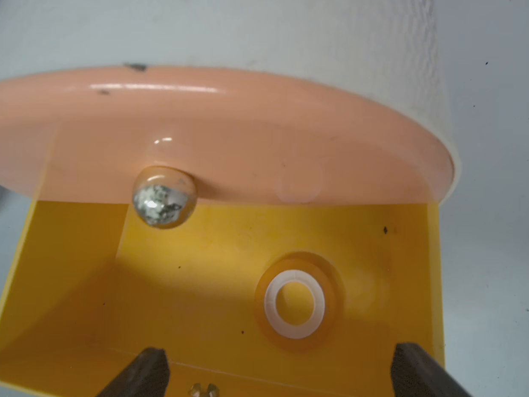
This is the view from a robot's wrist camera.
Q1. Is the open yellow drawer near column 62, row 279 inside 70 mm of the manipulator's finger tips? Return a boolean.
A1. False

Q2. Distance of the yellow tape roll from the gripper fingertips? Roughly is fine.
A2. 104 mm.

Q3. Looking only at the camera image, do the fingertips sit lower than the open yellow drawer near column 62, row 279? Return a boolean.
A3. True.

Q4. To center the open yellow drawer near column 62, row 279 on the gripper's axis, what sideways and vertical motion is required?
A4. 133 mm to the left / 44 mm down.

